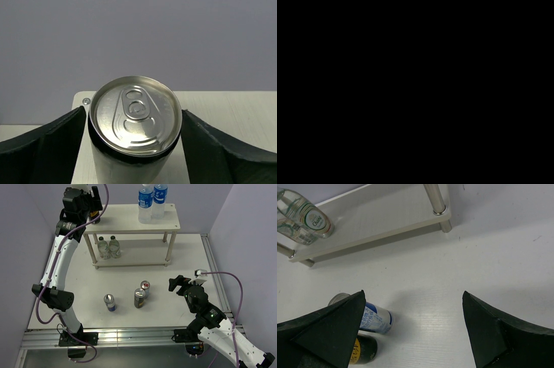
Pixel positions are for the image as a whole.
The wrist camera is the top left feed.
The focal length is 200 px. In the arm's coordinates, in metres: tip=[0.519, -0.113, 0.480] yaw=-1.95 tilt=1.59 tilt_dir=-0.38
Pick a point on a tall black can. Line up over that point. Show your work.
Tall black can: at (130, 174)
Spot straight below the gripper: (132, 113)
Offset right in the image: about 0.000 m
Offset up in the image: about -0.046 m
Image right, in the arm's axes = (cos(yaw), sin(yaw)) = (cos(-1.95), sin(-1.95)) = (-0.370, -0.929)
Image up, in the arm's axes = (-sin(yaw), cos(yaw)) = (0.929, -0.370)
Move = offset right * image right + offset up * image up = 0.000 * (-0.370, -0.929) + (-0.046) * (0.929, -0.370) = (-0.043, 0.017) m
Goal = tip + move = (0.519, -0.113) + (-0.043, 0.017) = (0.476, -0.096) m
Distance to move = sqrt((-0.043)^2 + 0.017^2) = 0.046 m
Lined up to begin with (within 0.02 m)? 0.046 >= 0.02, so no
